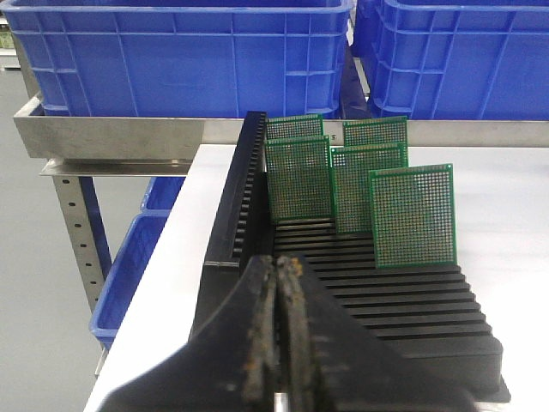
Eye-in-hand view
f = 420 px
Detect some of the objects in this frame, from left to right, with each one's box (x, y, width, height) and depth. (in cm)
- blue plastic crate: [0, 0, 352, 118]; 53.5 cm
- blue plastic crate: [90, 213, 77, 136]; 89.6 cm
- black slotted rack: [195, 113, 315, 289]; 28.1 cm
- blue plastic crate: [353, 0, 196, 120]; 52.9 cm

